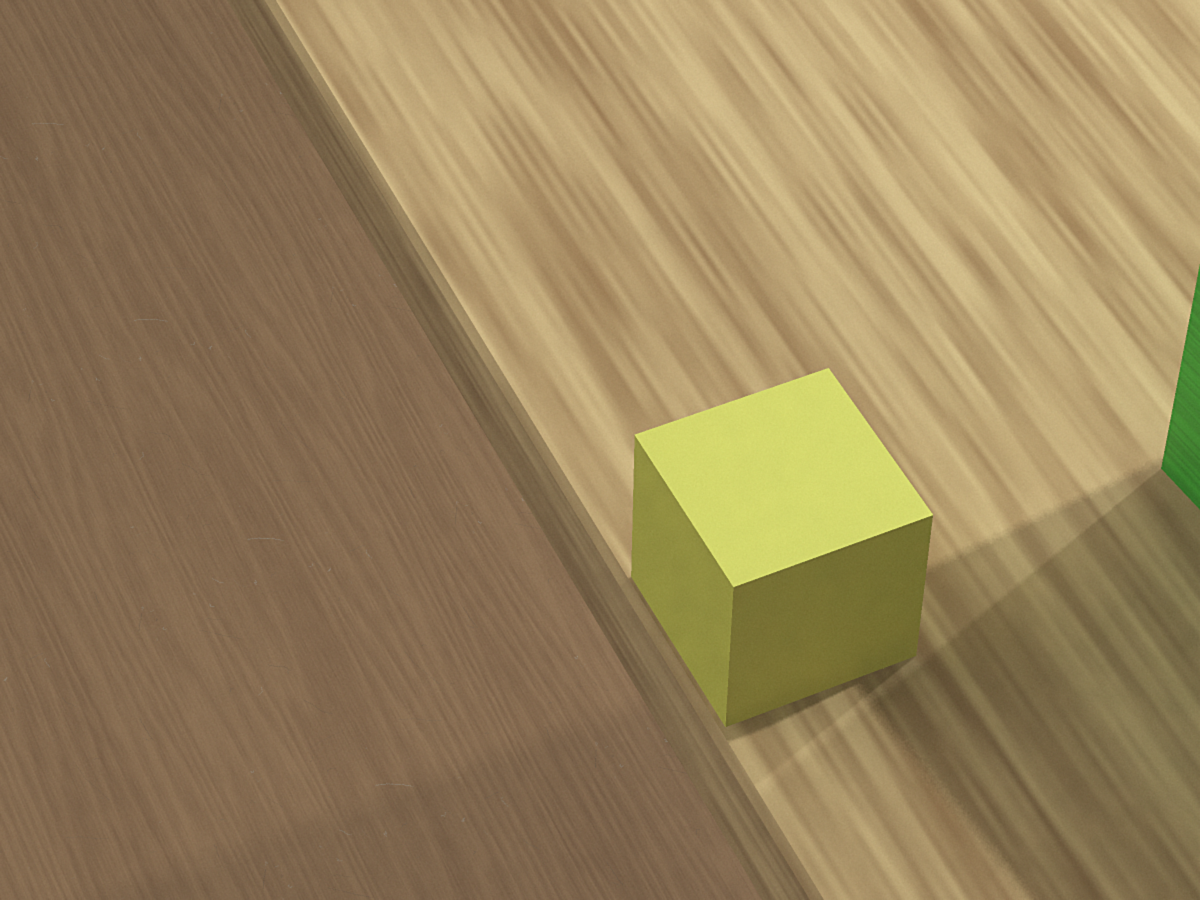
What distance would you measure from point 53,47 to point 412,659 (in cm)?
55.6

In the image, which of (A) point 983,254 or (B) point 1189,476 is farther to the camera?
(A) point 983,254

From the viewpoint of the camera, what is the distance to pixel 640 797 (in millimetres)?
1853

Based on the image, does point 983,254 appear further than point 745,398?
Yes

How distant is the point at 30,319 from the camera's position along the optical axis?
2085mm

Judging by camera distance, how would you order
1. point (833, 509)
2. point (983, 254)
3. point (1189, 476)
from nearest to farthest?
1. point (833, 509)
2. point (1189, 476)
3. point (983, 254)

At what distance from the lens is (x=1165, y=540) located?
0.81 m

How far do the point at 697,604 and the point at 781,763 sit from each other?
0.129ft

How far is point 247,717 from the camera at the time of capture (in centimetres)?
188.6

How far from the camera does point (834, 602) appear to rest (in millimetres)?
760

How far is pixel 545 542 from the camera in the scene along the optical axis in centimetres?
197.2

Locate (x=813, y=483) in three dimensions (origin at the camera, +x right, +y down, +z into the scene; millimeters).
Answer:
(46, 7, 759)

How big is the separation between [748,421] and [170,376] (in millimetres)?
1315

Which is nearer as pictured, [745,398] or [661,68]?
[745,398]

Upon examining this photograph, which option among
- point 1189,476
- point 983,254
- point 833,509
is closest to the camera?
point 833,509

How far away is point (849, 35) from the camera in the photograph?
0.93 meters

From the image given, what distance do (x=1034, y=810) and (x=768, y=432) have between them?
0.327 feet

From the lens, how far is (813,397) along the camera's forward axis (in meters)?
0.78

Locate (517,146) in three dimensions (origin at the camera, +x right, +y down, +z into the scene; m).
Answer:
(-0.021, -0.077, 0.900)

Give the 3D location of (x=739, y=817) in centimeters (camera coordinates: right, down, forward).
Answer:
(3.1, 8.1, 77.4)

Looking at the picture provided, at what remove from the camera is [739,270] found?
0.87 metres

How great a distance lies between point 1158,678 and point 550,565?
118.5 cm

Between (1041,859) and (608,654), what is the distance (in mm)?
1170
